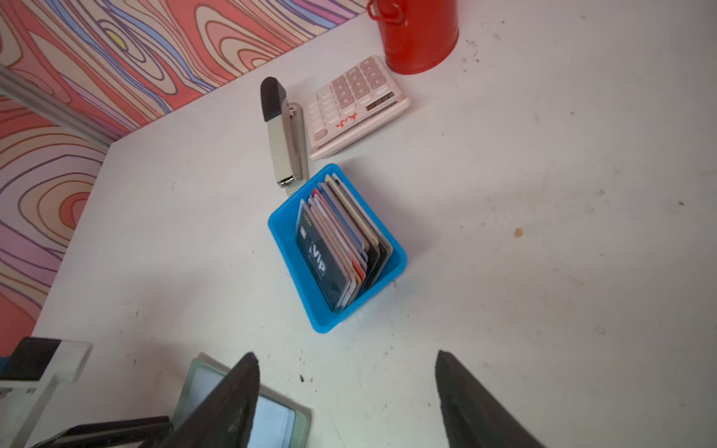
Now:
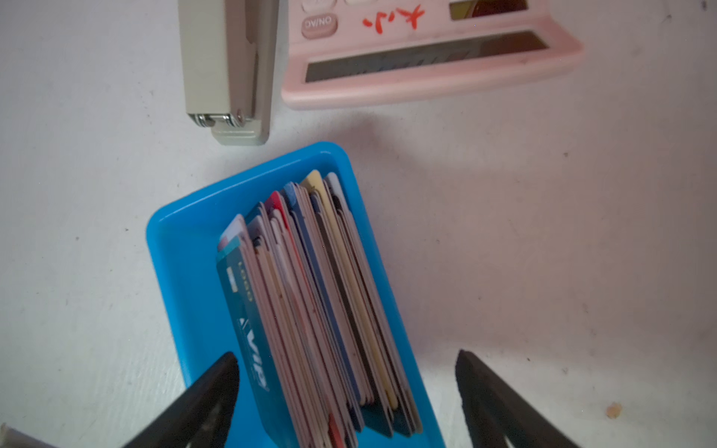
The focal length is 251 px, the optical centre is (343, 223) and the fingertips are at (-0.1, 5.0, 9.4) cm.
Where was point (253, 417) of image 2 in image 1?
[318, 291]
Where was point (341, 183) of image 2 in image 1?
[338, 175]
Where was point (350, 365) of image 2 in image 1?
[355, 235]
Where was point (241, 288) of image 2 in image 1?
[307, 230]
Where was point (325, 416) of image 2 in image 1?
[350, 260]
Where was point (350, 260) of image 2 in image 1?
[347, 199]
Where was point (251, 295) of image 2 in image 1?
[311, 224]
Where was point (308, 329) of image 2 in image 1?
[335, 229]
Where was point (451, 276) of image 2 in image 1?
[408, 206]
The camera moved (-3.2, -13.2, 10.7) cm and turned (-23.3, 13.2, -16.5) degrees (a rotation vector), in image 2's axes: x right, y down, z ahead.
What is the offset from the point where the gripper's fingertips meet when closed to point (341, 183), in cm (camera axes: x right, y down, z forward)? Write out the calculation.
Same point in image 1: (338, 175)
Lens distortion: small
Corrected for the turn = (338, 175) rotated by (23.3, -13.2, 16.5) degrees = (306, 42)
Disparity in y = 42 - 183 = -141 px
Pixels from centre = 42 - 223 = -181 px
Depth = (focal length * move down - pixels from centre * move ahead) / disparity = (251 * (-13.2) - (-181) * 10.7) / (-141) = (-3313.2 - (-1936.7)) / (-141) = -1376.5 / (-141) = 9.8 cm
Right of the camera: about -0.1 cm
Down from the camera: about -1.4 cm
Offset = (right, down, depth) - fingertips = (-0.1, -1.4, 9.8) - (-0.1, 5.0, 9.4) = (0.0, -6.4, 0.4) cm
Between the fingers? no
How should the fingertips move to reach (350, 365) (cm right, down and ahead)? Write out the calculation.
Same point in image 1: (355, 235)
Lens distortion: small
Corrected for the turn = (355, 235) rotated by (23.3, -13.2, 16.5) degrees = (307, 124)
Disparity in y = 124 - 365 = -241 px
Pixels from centre = 124 - 223 = -99 px
Depth = (focal length * move down - pixels from centre * move ahead) / disparity = (251 * (-13.2) - (-99) * 10.7) / (-241) = (-3313.2 - (-1059.3)) / (-241) = -2253.9 / (-241) = 9.4 cm
Right of the camera: about 0.2 cm
Down from the camera: about 5.0 cm
Offset = (right, down, depth) - fingertips = (0.2, 5.0, 9.4) - (-0.1, 5.0, 9.4) = (0.3, 0.0, 0.0) cm
Between the fingers? yes
